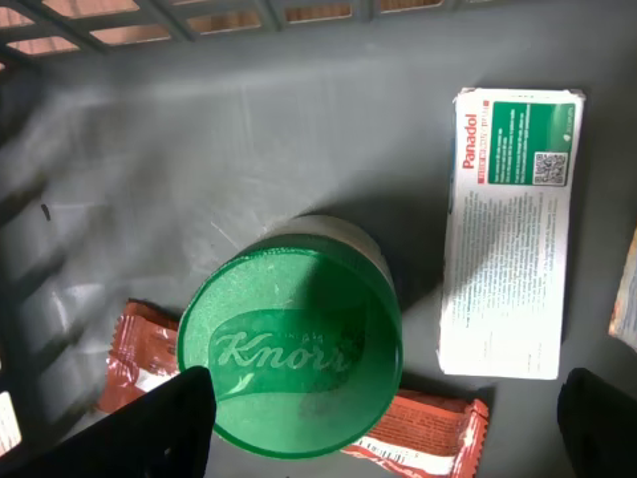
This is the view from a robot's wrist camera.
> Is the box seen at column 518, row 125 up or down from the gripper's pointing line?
In the tool frame, pointing straight at the box seen at column 518, row 125 requires the gripper to move up.
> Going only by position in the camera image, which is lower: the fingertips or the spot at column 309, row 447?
In the camera image, the spot at column 309, row 447 appears lower than the fingertips.
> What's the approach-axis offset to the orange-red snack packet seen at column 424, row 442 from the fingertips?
The approach-axis offset between the TCP and the orange-red snack packet seen at column 424, row 442 is 6.5 cm.
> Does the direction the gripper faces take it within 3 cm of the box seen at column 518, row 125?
no
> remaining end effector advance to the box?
Depth-wise, along the approach, the box lies in front of the fingers by 10.9 cm.
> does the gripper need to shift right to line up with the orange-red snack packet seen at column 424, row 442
yes
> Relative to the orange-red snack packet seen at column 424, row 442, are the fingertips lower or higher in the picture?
In the picture, the fingertips appear higher than the orange-red snack packet seen at column 424, row 442.
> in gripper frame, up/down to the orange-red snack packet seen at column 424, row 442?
The up/down move of the end effector in its own frame that lines it up with the orange-red snack packet seen at column 424, row 442 is 9.8 cm down.
